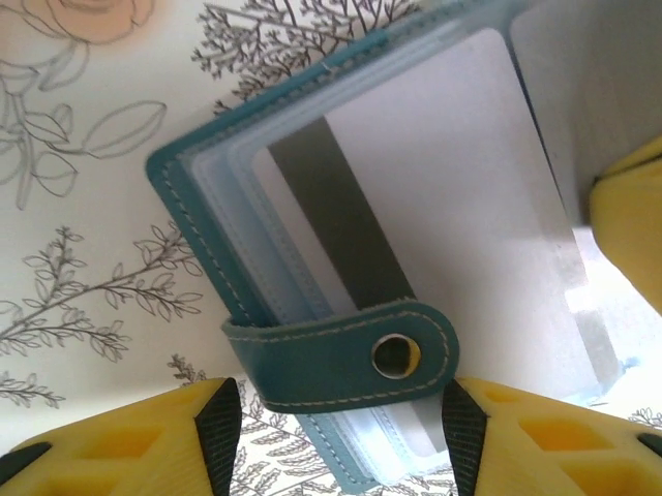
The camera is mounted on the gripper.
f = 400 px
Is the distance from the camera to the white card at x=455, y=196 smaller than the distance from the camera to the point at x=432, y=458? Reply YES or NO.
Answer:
YES
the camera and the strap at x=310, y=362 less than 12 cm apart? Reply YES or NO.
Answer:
YES
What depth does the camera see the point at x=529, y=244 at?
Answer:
Somewhere near 9.0 cm.
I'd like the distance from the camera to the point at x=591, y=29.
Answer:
About 7.8 cm.
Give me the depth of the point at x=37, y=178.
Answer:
Approximately 8.9 cm.
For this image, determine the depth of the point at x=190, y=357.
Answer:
10.3 cm.
